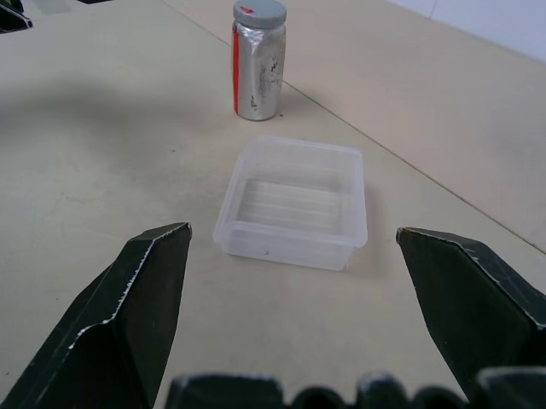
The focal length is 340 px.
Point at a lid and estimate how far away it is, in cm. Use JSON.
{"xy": [252, 13], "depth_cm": 30.5}
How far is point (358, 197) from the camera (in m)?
0.286
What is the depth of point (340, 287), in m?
0.251
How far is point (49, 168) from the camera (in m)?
0.309
